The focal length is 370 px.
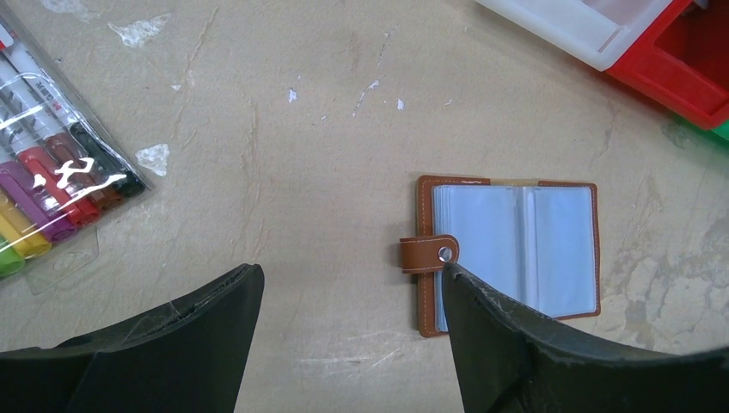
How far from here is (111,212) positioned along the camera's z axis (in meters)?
0.189

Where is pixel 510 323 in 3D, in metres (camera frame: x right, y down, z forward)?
(0.032, 0.026, 0.085)

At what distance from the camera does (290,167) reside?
0.221 metres

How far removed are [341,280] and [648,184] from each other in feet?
0.926

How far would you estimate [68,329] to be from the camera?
7.16 inches

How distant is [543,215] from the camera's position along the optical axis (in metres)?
0.263

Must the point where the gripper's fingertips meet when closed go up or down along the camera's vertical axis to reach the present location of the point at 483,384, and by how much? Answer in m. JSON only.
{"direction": "down", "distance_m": 0.021}

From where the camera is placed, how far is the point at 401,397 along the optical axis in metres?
0.236

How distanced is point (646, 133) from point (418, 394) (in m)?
0.293

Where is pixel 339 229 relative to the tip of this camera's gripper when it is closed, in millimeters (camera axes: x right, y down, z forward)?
(-11, -13, 81)

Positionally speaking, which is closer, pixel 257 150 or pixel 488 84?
pixel 257 150

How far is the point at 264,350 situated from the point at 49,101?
0.165m

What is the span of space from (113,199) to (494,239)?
0.224m

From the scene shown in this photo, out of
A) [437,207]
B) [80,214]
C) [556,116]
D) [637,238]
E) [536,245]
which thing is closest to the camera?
[80,214]

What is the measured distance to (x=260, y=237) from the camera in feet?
0.701

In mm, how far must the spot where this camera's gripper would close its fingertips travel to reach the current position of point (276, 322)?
90

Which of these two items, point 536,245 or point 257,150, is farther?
point 536,245

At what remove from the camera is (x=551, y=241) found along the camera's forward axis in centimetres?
26.4

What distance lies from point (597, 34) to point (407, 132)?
15.1 cm

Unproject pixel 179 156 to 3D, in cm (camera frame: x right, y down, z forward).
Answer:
(-10.5, -3.0, 20.2)

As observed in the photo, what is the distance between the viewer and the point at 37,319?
0.178 m

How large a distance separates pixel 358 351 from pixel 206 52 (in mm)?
198

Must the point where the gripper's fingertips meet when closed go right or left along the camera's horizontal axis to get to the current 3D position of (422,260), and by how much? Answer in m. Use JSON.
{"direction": "right", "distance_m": 0.039}

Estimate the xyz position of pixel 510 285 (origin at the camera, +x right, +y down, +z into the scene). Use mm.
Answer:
(96, 51, 252)

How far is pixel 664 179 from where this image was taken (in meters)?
0.324

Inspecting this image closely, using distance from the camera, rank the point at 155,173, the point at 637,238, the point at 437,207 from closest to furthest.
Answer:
the point at 155,173, the point at 437,207, the point at 637,238

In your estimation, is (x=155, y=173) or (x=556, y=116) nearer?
(x=155, y=173)
